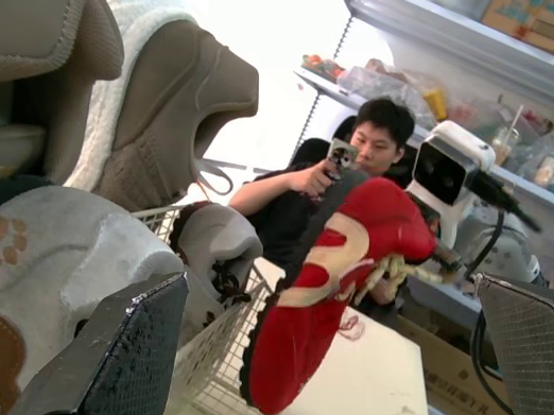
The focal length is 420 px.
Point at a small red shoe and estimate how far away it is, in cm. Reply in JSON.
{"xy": [379, 222], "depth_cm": 25.7}
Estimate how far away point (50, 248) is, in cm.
13.4
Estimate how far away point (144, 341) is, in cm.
7.6
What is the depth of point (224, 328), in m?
0.308
